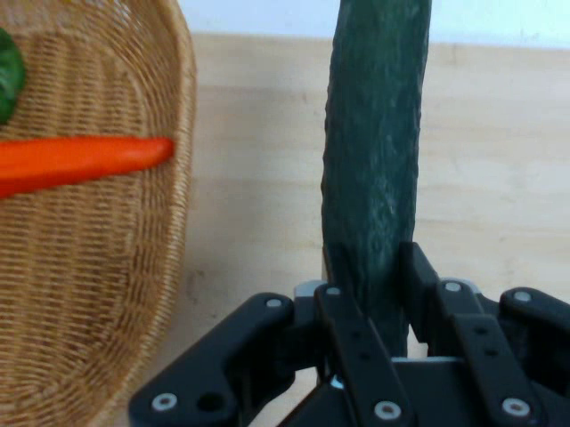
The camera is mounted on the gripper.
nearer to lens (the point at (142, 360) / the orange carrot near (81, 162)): the point at (142, 360)
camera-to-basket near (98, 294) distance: 35.9 cm
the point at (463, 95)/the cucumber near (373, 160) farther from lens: the point at (463, 95)
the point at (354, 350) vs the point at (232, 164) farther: the point at (232, 164)
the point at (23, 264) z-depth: 36.3 cm
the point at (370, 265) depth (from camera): 17.9 cm
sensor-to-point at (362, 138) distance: 17.8 cm
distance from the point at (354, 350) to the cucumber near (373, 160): 8.2 cm
